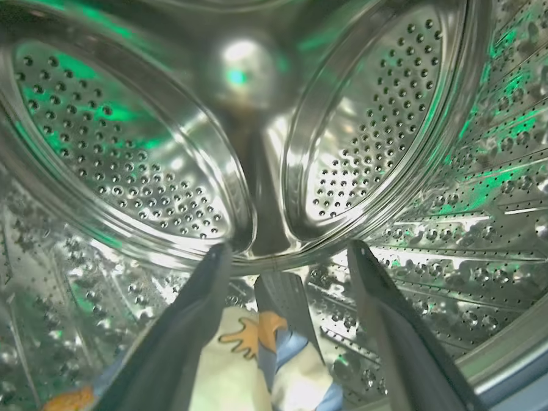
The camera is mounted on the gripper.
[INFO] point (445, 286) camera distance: 11.6in
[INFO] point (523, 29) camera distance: 9.6in
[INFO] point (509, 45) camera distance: 10.2in
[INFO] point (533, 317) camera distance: 5.9in
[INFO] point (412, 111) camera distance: 13.4in
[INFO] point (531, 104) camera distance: 9.8in
